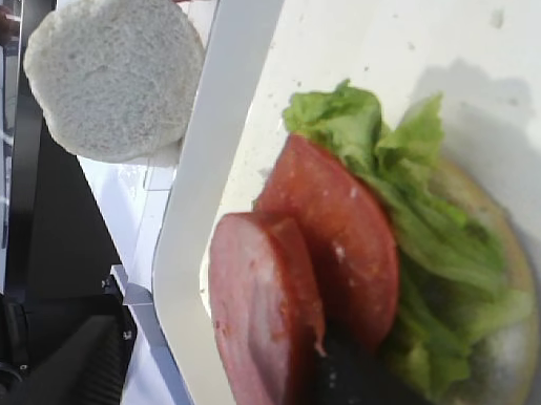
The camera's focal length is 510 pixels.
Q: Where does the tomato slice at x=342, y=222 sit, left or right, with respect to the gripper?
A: The tomato slice at x=342, y=222 lies to the gripper's right.
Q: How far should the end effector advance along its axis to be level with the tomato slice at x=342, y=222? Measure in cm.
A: For the fingertips to be even with the tomato slice at x=342, y=222, the arm must advance 1.1 cm.
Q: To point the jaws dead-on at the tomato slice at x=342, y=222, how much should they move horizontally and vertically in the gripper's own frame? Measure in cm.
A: The in-plane displacement from the gripper axis to the tomato slice at x=342, y=222 amounts to 3.0 cm to the right and 2.9 cm up.
